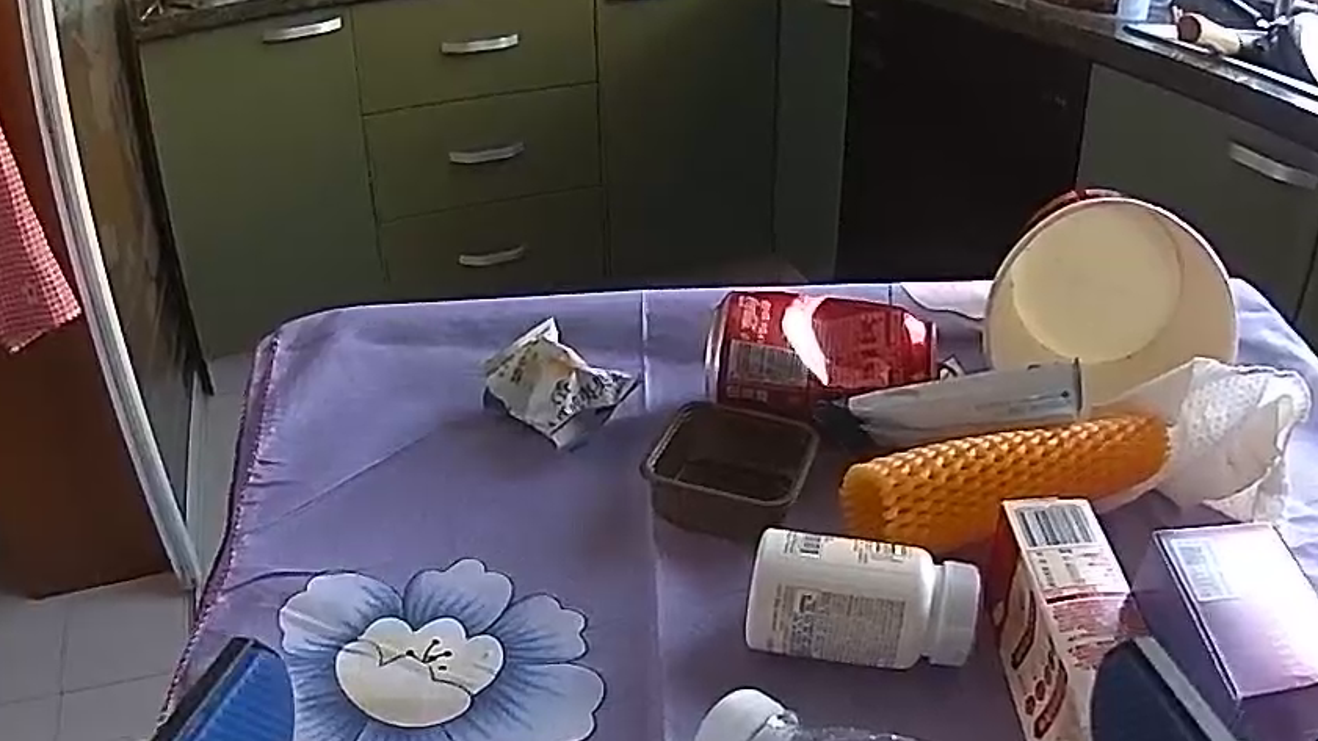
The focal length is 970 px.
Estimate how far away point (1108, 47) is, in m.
1.12
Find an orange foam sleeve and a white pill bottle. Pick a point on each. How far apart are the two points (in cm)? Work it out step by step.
Orange foam sleeve: pixel (1005, 470), depth ≈ 36.8 cm
White pill bottle: pixel (856, 596), depth ≈ 33.3 cm
Offset across the image ≈ 7.8 cm
Depth offset = 36.8 − 33.3 = 3.5 cm
Distance = √(offset across the image² + depth offset²) = √(7.8² + 3.5²) = 8.5 cm
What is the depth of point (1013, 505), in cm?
35.5
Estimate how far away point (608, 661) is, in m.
0.36
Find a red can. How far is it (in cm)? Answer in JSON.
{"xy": [817, 342], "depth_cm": 46.7}
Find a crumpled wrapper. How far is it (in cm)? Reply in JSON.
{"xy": [558, 384], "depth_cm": 47.1}
